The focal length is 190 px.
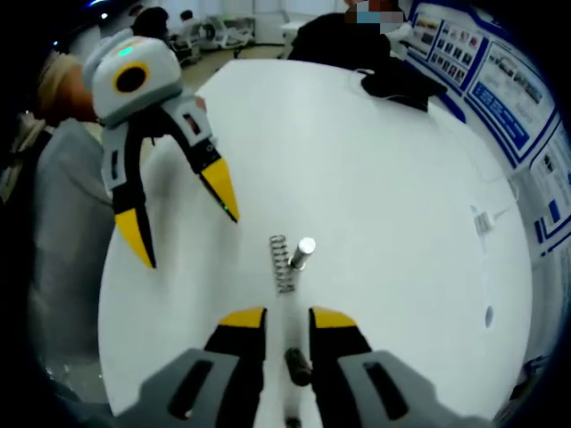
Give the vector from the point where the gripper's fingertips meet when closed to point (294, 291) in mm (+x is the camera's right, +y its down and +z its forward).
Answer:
(1, 2, 36)

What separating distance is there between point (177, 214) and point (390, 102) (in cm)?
50.2

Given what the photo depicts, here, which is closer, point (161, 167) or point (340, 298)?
point (340, 298)

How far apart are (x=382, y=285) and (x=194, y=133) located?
0.724ft

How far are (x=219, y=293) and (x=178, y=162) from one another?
177mm

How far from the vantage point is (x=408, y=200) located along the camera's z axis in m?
0.218

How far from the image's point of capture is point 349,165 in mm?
232

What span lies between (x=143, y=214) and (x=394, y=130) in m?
0.401

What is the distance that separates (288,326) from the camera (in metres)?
0.146

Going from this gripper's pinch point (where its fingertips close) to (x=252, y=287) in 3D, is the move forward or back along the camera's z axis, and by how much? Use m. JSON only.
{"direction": "forward", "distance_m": 0.034}

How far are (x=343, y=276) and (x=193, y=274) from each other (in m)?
0.144

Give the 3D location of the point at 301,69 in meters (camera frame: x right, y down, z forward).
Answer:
(0.033, -0.407, 0.384)

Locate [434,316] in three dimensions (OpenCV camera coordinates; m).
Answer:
(0.174, 0.116, 0.152)

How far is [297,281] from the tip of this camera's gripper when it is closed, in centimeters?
4.0

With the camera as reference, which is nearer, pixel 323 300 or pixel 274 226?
pixel 323 300

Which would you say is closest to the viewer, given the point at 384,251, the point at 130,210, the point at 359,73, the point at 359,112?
the point at 130,210

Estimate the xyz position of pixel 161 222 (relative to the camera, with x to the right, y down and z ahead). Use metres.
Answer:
(-0.141, 0.002, 0.176)

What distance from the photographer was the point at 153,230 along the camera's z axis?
0.561 feet

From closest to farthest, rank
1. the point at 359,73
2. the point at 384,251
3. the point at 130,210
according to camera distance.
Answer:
the point at 130,210 → the point at 384,251 → the point at 359,73

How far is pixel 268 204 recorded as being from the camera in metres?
0.196

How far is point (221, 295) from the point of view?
0.501ft

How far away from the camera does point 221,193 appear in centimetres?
13.6

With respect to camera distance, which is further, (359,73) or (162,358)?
(359,73)

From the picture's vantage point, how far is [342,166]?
0.754 feet

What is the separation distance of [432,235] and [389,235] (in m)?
0.078

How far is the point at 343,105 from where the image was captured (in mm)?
305

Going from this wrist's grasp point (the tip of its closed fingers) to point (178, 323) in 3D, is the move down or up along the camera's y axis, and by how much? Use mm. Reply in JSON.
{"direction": "down", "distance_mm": 35}
